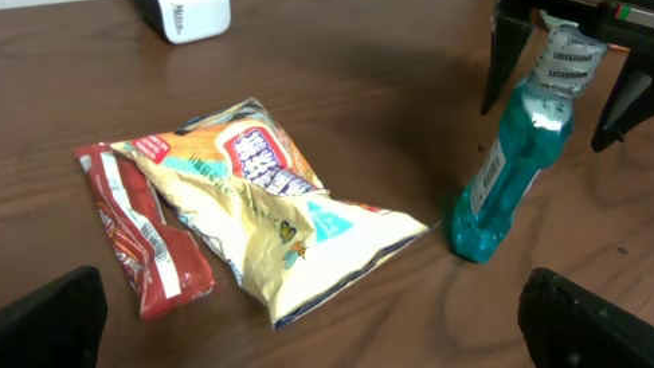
sideways move needed to align with the cream snack bag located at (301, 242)? In m, please.
left: 0.004m

What's the remaining forward stroke to the cream snack bag? In m, please.
0.122m

What advance is still needed to bring the fingertips level with the teal Listerine bottle? In m, please.
0.159m

Work out how far the gripper fingertips are from the red packet. In m, please.
0.196m

